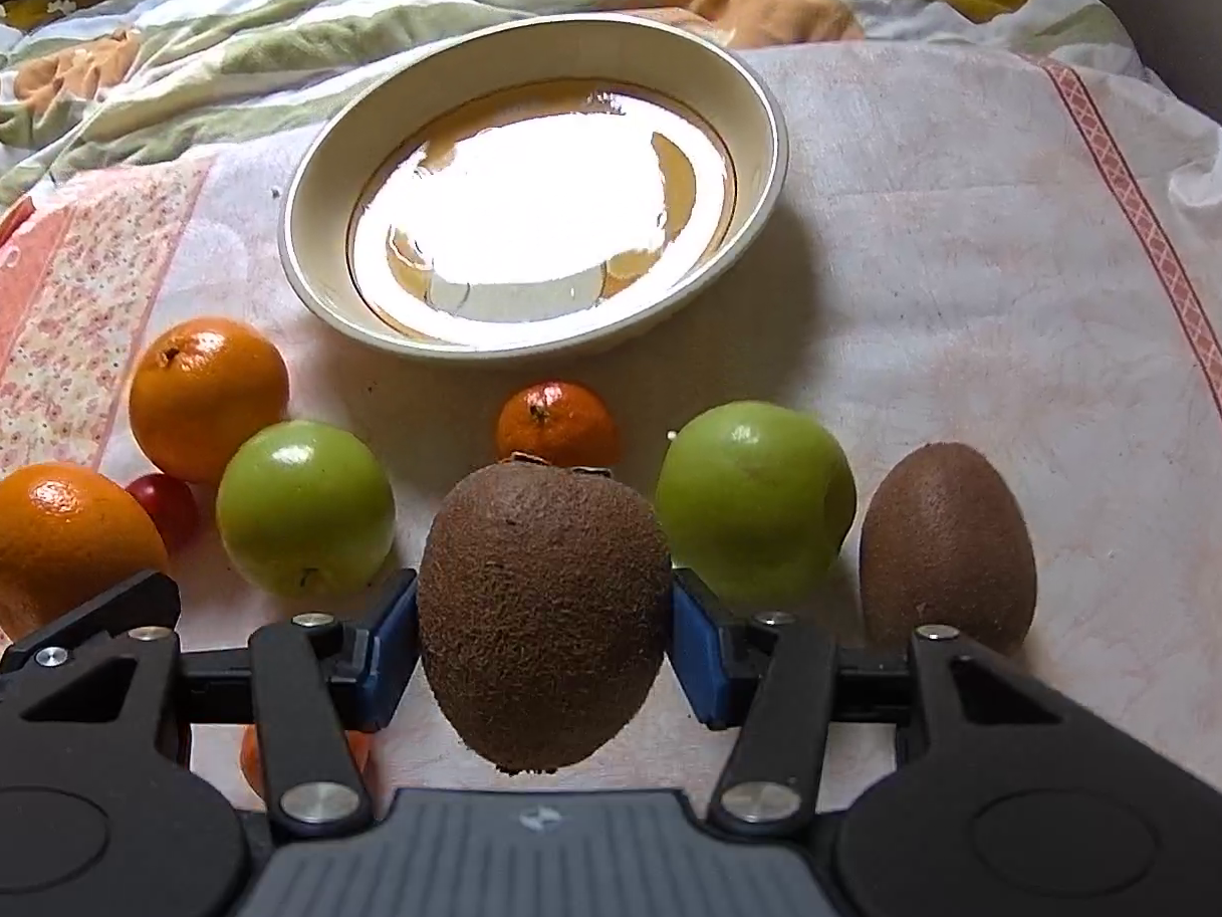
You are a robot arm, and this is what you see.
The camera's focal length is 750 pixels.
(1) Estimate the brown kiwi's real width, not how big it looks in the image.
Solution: The brown kiwi: about 4.2 centimetres.
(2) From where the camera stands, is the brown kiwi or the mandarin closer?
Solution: It looks like the brown kiwi is nearer.
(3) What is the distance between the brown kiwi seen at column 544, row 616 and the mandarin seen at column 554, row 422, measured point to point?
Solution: Best guess: 10.5 centimetres.
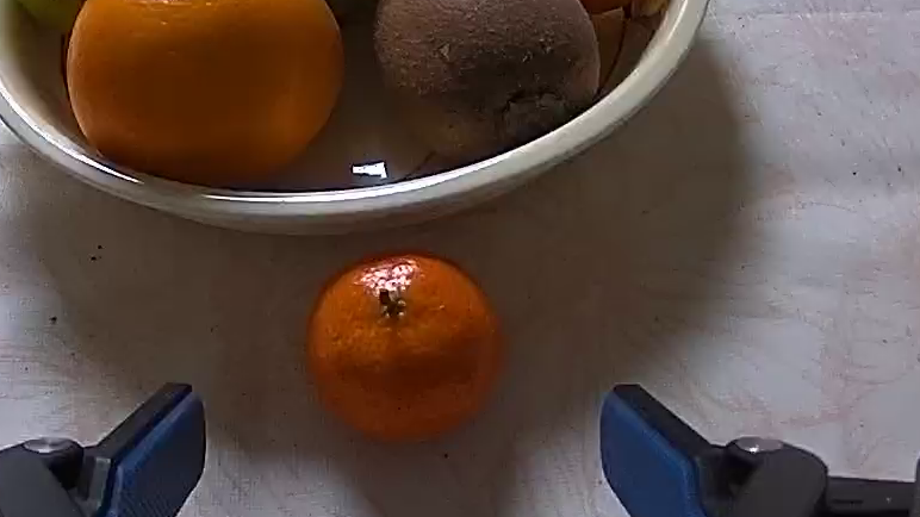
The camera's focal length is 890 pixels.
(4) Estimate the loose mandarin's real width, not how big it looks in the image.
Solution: The loose mandarin: about 3.7 centimetres.
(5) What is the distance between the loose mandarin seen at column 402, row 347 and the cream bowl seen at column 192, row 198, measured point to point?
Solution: Best guess: 5.1 centimetres.
